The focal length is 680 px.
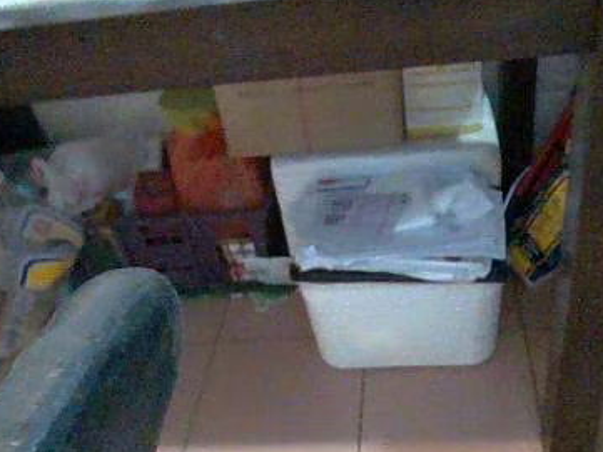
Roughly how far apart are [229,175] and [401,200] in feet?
1.138

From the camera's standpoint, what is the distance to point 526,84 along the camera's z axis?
4.020 ft

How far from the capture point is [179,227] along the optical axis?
4.247 feet

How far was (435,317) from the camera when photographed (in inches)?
39.95

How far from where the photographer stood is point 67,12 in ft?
1.889

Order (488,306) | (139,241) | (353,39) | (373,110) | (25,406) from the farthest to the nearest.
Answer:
1. (139,241)
2. (373,110)
3. (488,306)
4. (353,39)
5. (25,406)

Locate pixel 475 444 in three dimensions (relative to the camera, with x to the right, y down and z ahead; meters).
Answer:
(0.260, 0.327, 0.976)

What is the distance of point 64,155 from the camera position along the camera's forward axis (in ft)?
4.248

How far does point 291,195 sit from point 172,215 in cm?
24.5

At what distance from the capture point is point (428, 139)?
1150 millimetres

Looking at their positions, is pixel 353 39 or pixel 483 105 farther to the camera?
pixel 483 105

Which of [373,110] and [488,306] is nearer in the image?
[488,306]

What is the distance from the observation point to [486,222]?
3.170 feet

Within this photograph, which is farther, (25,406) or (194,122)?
(194,122)

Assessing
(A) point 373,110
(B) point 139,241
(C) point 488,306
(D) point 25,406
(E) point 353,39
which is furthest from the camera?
(B) point 139,241

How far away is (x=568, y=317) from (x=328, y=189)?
48.8 cm

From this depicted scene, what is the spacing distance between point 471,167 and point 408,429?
16.77 inches

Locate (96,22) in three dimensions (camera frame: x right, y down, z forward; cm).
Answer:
(-17.3, -17.3, 60.4)

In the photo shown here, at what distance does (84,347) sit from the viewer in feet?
0.248

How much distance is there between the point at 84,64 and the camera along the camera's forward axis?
0.631 m

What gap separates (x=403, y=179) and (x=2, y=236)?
0.680 meters

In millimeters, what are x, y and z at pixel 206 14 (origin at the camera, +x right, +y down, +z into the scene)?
(-78, -176, 585)

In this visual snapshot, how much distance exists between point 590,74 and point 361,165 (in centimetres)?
57.1
